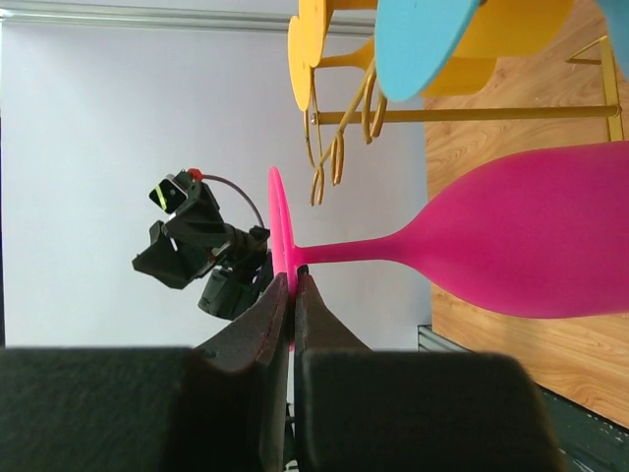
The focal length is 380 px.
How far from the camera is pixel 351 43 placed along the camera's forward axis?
92.5cm

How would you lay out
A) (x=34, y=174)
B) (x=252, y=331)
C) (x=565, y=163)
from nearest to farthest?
(x=252, y=331), (x=565, y=163), (x=34, y=174)

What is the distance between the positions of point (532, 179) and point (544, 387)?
50.0 centimetres

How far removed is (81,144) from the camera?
839mm

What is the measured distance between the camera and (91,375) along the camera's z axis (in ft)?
0.108

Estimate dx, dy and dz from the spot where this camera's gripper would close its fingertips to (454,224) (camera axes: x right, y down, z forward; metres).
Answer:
(0.064, -0.023, 0.003)

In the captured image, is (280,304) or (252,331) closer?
(252,331)

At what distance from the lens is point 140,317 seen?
0.853 meters

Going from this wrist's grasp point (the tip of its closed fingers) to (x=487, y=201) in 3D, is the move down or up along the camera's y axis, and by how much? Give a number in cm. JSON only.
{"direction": "up", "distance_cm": 3.2}

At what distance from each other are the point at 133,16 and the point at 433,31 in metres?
0.970

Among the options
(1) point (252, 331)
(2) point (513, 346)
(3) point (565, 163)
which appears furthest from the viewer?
(2) point (513, 346)

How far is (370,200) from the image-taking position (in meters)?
0.929

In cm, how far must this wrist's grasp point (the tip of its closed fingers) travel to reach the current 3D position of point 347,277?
78.0

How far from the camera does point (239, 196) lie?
887 millimetres

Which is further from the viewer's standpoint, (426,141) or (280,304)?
(426,141)

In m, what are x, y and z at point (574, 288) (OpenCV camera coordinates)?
(0.090, 0.019, 0.130)

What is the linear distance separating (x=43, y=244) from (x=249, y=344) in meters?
0.940

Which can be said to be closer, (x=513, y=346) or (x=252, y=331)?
(x=252, y=331)

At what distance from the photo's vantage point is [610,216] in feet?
0.413

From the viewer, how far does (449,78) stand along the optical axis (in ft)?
1.061

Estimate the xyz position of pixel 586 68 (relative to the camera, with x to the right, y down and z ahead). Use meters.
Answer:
(0.320, -0.192, 0.440)

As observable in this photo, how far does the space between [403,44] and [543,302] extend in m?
0.101

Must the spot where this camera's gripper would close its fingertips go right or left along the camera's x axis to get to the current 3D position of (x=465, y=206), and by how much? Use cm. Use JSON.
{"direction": "right", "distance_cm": 6.8}

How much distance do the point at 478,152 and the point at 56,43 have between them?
913mm

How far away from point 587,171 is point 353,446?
14.7 cm

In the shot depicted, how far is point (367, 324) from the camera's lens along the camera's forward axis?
924 millimetres

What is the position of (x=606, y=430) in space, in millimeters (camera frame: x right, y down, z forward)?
(330, 220, 424)
